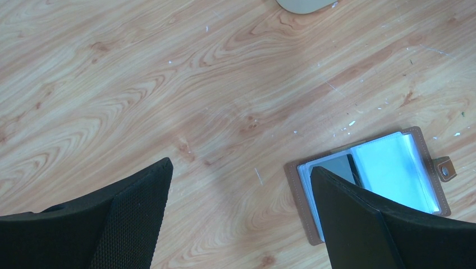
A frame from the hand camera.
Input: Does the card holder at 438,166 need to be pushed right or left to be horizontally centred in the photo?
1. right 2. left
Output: 2
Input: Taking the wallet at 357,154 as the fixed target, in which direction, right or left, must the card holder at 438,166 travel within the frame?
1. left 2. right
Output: 1
